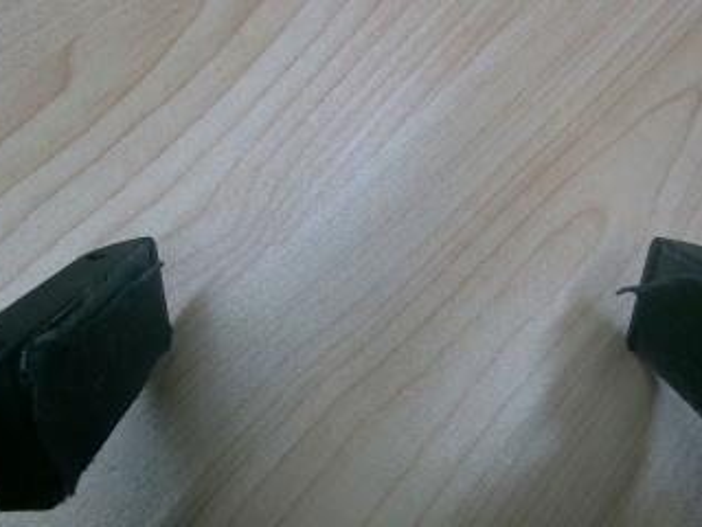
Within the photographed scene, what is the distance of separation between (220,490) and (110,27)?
0.124m

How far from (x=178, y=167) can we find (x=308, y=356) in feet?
0.183

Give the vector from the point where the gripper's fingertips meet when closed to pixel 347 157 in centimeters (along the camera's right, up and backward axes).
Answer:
(-1.3, 2.8, -0.4)

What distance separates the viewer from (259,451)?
90mm

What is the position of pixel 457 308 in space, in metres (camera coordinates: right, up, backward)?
(0.022, -0.009, -0.100)

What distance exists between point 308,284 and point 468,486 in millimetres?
50

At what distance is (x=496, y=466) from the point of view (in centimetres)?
8.8

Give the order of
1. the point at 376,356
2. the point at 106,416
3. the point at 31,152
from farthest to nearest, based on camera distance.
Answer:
the point at 31,152, the point at 376,356, the point at 106,416

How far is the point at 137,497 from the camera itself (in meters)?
0.087

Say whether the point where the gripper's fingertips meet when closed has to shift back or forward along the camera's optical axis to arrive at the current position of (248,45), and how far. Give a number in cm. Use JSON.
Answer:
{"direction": "forward", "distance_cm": 1.8}

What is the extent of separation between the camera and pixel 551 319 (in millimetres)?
99

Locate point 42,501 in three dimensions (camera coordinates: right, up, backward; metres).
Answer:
(-0.039, -0.030, -0.060)

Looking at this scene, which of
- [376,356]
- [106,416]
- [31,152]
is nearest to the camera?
[106,416]

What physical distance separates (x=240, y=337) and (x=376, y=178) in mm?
47

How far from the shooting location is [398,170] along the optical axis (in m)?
0.113

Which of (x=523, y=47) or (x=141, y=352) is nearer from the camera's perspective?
(x=141, y=352)

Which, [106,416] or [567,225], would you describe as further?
[567,225]

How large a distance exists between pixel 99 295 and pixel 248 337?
35 mm

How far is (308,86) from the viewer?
12.4cm

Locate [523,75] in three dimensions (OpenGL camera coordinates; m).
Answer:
(0.045, 0.050, -0.124)

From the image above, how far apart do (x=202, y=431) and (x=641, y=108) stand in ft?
0.423

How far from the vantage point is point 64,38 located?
13.1 cm

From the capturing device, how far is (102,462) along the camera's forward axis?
0.090 m

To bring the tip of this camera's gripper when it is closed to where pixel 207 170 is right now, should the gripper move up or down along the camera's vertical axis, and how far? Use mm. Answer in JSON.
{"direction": "up", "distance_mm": 24}

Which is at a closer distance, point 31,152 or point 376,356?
point 376,356

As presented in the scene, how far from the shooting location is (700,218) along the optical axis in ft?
0.352

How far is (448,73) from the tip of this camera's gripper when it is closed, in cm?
5.5
